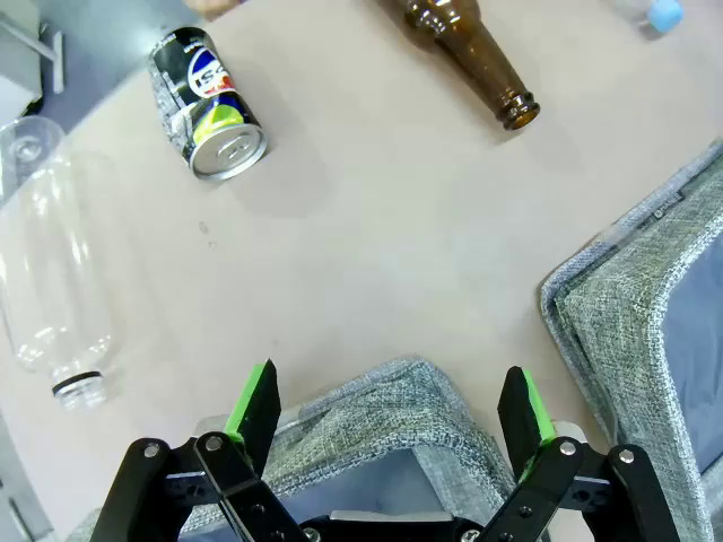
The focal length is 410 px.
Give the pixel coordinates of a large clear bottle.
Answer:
(51, 271)

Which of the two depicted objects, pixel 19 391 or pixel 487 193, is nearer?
pixel 487 193

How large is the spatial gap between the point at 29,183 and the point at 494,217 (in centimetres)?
42.2

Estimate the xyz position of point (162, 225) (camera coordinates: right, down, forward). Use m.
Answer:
(-0.145, -0.038, 0.273)

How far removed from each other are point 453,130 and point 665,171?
0.508ft

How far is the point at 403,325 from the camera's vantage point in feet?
0.792

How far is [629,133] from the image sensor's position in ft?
0.745

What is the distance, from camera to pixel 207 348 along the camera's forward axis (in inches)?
10.23

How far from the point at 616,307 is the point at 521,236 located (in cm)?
9.9

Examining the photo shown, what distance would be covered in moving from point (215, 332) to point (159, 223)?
9.3cm

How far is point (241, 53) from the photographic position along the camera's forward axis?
27.7cm

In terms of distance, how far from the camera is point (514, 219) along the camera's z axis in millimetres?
236

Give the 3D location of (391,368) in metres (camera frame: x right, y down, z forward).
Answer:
(0.018, 0.054, 0.237)

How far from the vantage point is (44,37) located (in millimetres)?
1327

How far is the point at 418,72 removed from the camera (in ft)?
0.831

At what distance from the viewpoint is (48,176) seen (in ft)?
0.990

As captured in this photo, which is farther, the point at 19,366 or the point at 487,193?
the point at 19,366

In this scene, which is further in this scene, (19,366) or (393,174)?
(19,366)
